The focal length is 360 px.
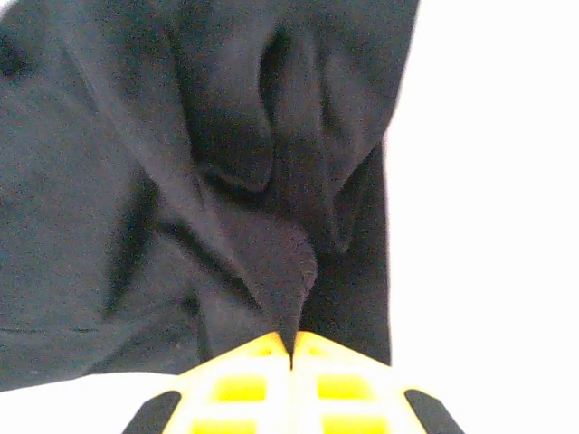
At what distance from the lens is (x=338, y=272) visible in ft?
0.49

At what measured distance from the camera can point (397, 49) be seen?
0.14 meters

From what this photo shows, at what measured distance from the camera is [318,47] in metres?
0.14

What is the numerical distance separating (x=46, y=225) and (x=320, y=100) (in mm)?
125

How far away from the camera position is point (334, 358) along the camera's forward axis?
0.245ft

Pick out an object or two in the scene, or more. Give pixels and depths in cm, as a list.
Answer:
- t-shirt (182, 181): 13.6 cm

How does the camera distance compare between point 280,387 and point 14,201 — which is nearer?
point 280,387

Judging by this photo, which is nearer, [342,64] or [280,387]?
[280,387]

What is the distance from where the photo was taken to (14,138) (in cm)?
14.9

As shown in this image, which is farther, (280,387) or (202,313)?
(202,313)

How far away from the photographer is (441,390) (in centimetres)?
14.4

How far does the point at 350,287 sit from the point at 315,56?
9.3 cm

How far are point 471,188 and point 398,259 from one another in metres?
0.04

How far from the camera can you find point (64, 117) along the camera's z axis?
5.78 inches

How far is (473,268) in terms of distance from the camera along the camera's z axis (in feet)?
0.46

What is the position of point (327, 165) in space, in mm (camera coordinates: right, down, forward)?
(16, -20, 138)

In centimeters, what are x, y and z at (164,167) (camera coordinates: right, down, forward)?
(-4.6, -1.9, 13.5)

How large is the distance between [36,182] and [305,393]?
0.15m
